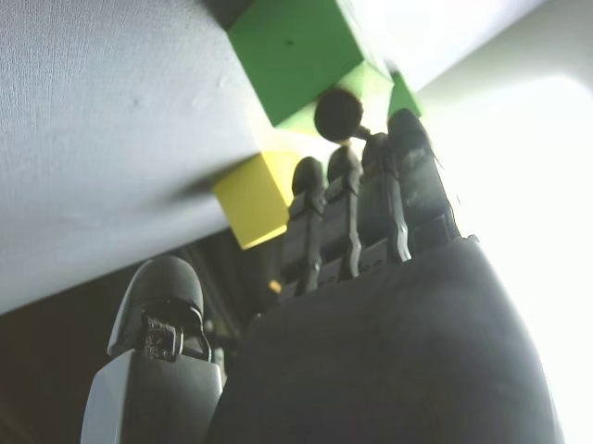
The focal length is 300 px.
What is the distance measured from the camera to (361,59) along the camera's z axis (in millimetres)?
147

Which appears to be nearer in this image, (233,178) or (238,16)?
(238,16)

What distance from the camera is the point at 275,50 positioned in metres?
0.16

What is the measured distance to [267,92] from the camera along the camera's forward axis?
0.555 feet

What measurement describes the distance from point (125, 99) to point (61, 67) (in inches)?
1.88

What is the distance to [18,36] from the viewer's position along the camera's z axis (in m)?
0.12

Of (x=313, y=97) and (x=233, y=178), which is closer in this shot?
(x=313, y=97)

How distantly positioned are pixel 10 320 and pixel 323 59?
872mm

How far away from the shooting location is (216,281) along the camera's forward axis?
1.06 meters

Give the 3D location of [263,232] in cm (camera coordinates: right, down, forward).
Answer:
(-8.3, -0.6, 46.9)

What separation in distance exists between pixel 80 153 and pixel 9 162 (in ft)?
0.14

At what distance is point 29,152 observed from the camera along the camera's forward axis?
19.3cm

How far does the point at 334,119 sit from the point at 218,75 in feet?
0.35

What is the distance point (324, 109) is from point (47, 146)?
0.19m

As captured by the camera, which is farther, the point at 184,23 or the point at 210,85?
the point at 210,85

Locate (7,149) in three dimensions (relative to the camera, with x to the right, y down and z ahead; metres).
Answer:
(-0.189, -0.053, 0.181)

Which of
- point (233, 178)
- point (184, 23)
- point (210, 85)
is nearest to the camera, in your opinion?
point (184, 23)

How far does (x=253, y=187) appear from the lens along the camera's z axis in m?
0.46

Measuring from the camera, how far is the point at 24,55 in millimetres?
128

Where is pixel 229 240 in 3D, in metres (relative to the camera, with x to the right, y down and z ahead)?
(-0.320, 0.014, 1.112)

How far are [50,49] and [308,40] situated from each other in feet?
0.39

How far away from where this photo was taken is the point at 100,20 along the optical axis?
0.428 ft

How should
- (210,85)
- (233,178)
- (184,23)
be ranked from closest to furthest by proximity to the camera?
(184,23)
(210,85)
(233,178)
